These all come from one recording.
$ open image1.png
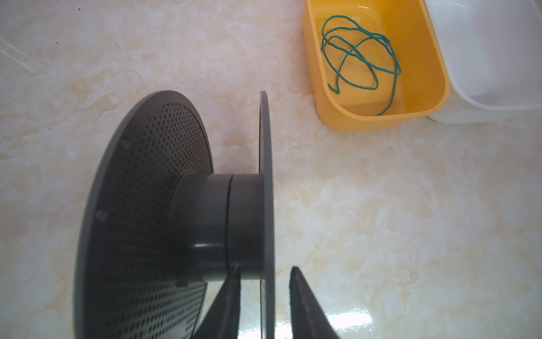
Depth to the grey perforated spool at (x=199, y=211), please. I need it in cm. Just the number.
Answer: 10.9
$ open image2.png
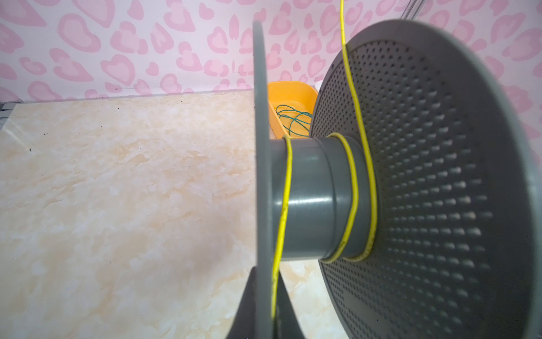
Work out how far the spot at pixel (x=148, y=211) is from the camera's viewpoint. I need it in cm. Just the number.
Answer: 35.0
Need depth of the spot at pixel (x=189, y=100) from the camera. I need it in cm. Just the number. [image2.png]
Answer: 55.5
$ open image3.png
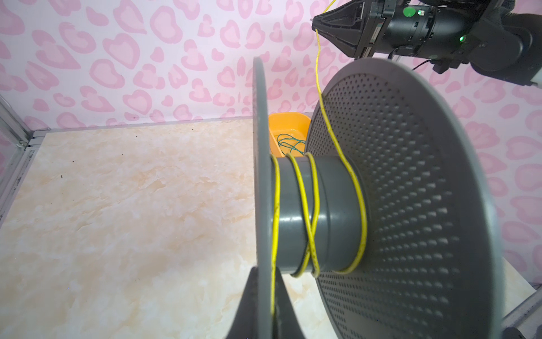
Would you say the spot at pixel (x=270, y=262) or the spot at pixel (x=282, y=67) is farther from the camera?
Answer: spot at pixel (x=282, y=67)
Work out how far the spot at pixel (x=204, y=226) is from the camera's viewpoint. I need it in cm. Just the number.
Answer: 42.4
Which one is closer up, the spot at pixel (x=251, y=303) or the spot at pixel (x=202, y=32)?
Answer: spot at pixel (x=251, y=303)
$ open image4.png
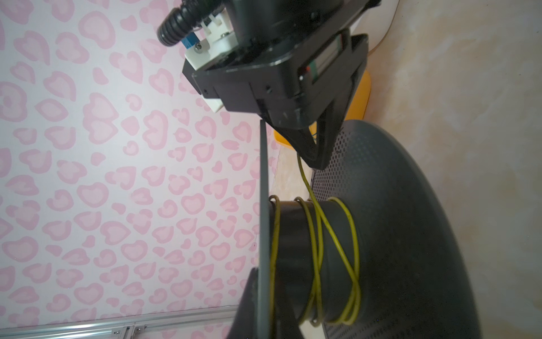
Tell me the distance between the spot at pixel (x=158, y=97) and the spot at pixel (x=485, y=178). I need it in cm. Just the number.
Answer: 62.8
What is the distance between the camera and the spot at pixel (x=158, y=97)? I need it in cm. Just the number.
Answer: 51.6
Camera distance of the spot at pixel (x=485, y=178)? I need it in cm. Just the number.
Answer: 17.6
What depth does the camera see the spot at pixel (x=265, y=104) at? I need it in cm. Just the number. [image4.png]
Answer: 8.7
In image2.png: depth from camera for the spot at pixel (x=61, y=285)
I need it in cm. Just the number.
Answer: 27.1
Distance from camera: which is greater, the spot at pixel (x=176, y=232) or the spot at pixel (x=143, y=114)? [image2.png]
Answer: spot at pixel (x=143, y=114)
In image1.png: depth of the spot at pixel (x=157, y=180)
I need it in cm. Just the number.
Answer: 10.2
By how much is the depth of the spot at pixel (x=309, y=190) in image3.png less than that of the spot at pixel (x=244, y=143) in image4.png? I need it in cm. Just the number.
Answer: 50.0
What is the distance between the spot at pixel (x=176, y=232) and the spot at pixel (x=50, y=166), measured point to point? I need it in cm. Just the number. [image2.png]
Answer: 29.0
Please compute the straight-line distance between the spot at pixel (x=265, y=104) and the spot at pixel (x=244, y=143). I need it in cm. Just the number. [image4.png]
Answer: 53.1
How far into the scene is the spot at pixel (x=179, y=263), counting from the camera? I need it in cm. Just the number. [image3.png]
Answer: 37.2
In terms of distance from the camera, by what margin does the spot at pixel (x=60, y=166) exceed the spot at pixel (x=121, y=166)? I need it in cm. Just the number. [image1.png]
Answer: 18.9
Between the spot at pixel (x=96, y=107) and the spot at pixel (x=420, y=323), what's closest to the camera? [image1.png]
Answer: spot at pixel (x=420, y=323)
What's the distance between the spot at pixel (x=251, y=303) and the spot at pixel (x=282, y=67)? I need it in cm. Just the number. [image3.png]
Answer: 68.2
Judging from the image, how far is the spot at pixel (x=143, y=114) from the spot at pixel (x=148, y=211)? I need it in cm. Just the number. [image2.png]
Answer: 27.0
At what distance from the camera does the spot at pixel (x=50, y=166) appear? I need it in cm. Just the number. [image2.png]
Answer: 37.3
